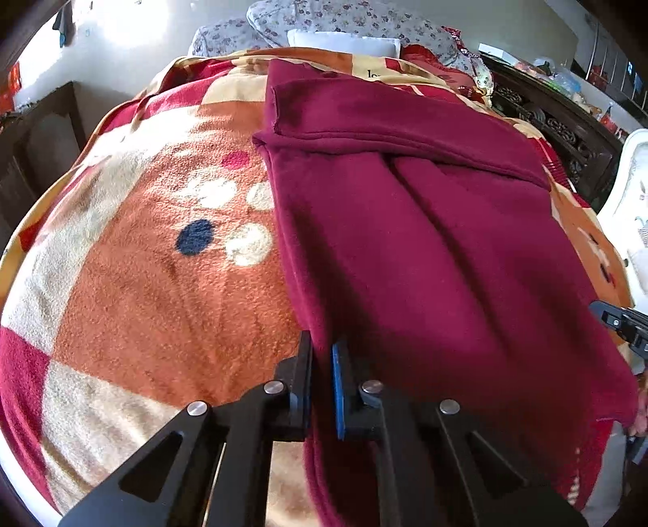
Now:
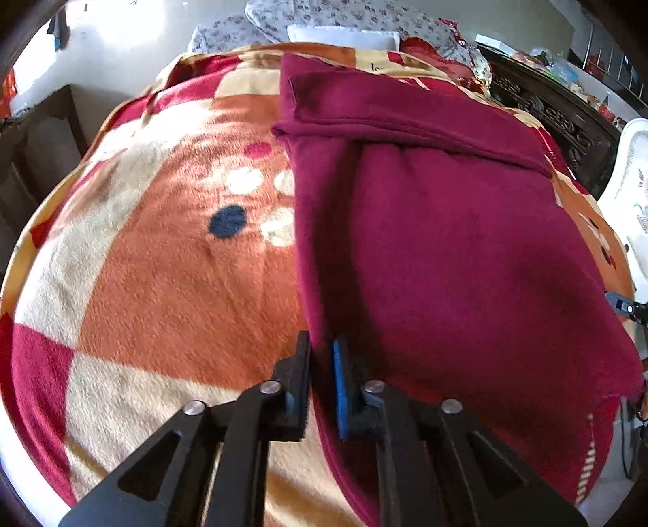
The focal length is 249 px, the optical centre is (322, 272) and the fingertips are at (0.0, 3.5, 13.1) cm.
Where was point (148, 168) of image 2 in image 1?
[128, 177]
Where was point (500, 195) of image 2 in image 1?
[494, 208]
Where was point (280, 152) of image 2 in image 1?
[258, 163]
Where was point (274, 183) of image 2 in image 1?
[247, 196]
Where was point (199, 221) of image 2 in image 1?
[167, 236]
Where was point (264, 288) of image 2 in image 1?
[222, 309]
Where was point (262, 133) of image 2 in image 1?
[242, 142]
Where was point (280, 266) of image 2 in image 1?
[240, 286]
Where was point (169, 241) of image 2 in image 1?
[138, 255]
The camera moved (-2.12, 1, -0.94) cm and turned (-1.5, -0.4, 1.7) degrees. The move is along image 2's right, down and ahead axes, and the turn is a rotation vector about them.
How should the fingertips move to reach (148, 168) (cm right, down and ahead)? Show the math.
Same point in image 1: (128, 177)
Lens distortion: too large to triangulate
Depth ≈ 18.1 cm
Right of the camera ≈ -16.7 cm
Down from the camera ≈ -10.1 cm
From the fingertips = (right, down, depth) - fingertips = (-16.7, -10.1, 18.1) - (0.0, 3.5, 13.1) = (-16.7, -13.6, 5.0) cm
Would closing now pinch that exact spot? no
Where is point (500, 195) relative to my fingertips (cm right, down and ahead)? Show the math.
Same point in image 1: (494, 208)
Lens distortion: too large to triangulate
Depth ≈ 18.0 cm
Right of the camera ≈ 16.6 cm
Down from the camera ≈ -7.2 cm
From the fingertips = (right, down, depth) - fingertips = (16.6, -7.2, 18.0) - (0.0, 3.5, 13.1) = (16.6, -10.7, 4.9) cm
Would closing now pinch that exact spot? no
